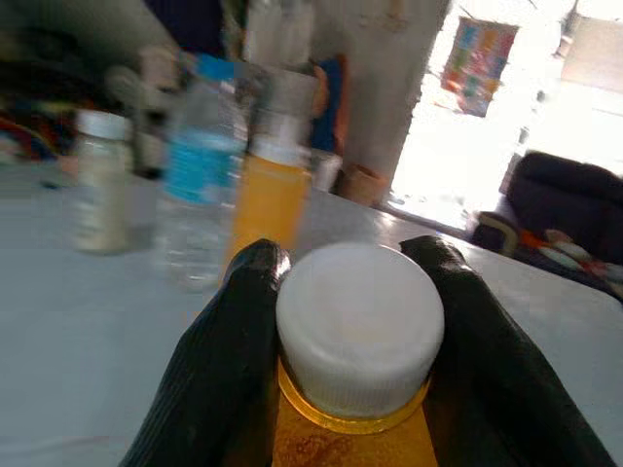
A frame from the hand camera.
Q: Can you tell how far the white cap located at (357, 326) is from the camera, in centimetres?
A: 6.2 cm.
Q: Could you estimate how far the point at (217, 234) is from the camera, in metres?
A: 0.343 m.
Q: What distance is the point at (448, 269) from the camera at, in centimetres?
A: 7.4 cm.
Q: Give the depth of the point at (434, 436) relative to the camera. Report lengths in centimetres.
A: 6.6 cm.
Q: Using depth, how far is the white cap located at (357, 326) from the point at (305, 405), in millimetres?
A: 17 mm.
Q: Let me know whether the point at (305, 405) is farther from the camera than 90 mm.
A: Nope.
